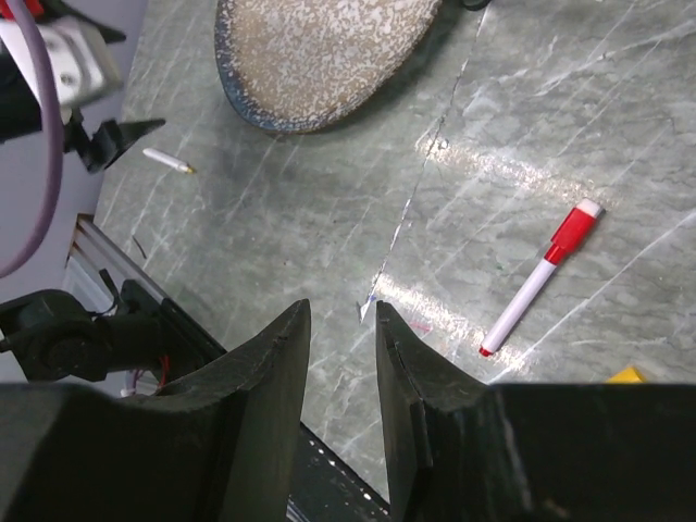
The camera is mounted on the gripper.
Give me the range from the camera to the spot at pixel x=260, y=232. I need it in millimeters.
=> 413 millimeters
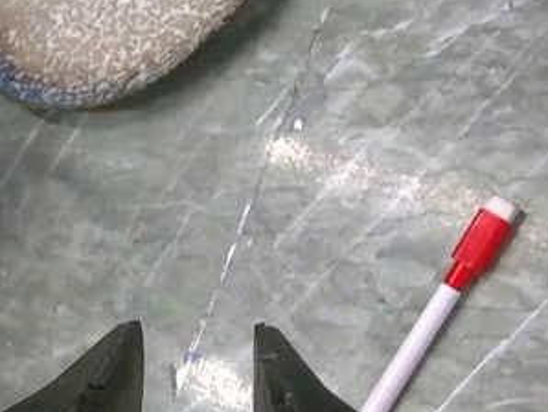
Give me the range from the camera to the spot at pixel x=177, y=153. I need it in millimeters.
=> 388 millimeters
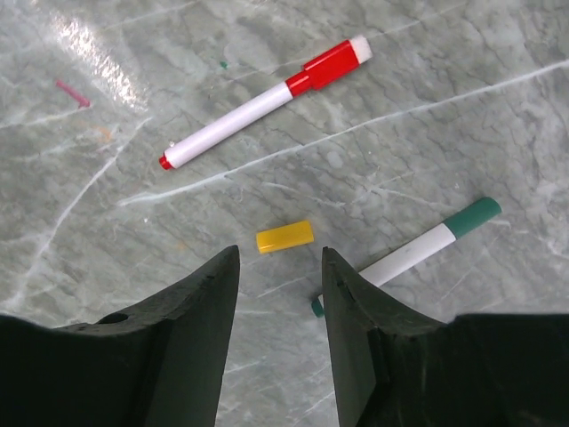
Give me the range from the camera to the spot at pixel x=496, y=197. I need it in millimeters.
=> 204 millimeters
